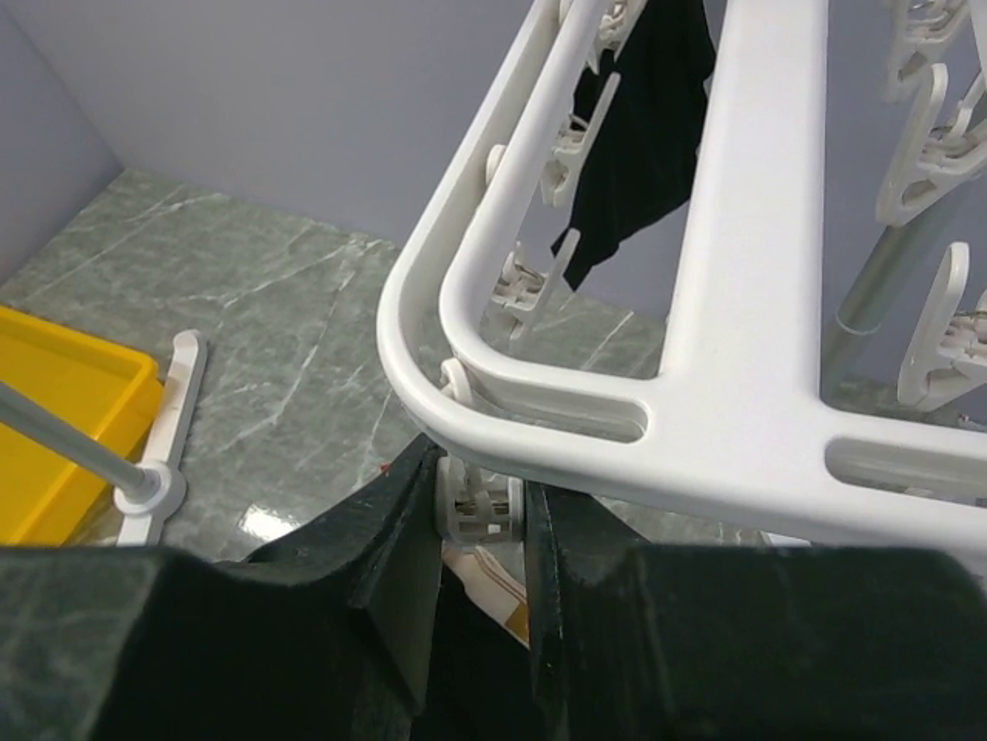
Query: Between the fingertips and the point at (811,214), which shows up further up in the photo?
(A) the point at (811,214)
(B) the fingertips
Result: (A)
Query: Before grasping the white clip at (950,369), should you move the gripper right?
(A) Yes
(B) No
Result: (A)
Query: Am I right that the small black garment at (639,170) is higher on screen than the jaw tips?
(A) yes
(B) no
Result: (A)
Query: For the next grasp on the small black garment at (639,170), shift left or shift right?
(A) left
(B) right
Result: (B)
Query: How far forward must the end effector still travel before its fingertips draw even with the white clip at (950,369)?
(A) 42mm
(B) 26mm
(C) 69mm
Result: (B)
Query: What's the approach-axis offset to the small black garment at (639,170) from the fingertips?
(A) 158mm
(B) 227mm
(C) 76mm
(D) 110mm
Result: (A)
